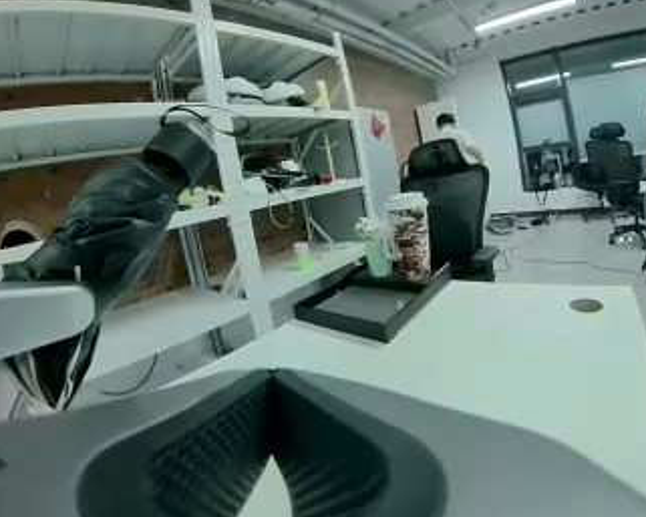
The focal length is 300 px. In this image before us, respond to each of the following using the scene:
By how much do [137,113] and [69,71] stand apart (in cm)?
76.0

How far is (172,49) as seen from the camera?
1187mm

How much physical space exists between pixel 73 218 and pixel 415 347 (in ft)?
1.540

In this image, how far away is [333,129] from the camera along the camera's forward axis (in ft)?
6.404

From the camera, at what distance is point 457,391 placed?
0.358 m

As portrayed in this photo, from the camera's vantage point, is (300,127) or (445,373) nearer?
(445,373)

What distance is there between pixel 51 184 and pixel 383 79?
12.100 ft

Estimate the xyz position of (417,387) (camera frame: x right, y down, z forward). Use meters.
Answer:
(0.124, 0.167, 0.382)

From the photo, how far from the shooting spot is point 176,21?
91.9 centimetres

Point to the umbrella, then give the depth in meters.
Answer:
(109,222), 0.134 meters

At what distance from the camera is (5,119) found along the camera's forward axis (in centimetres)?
54.5

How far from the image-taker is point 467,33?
11.616 feet

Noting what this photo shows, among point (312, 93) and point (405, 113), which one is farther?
point (405, 113)

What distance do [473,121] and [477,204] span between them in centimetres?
394.9

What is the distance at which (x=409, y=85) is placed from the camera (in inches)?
156.35

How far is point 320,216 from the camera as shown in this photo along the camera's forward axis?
2.267 metres

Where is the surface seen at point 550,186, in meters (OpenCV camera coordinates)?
(3.536, -1.019, 4.139)
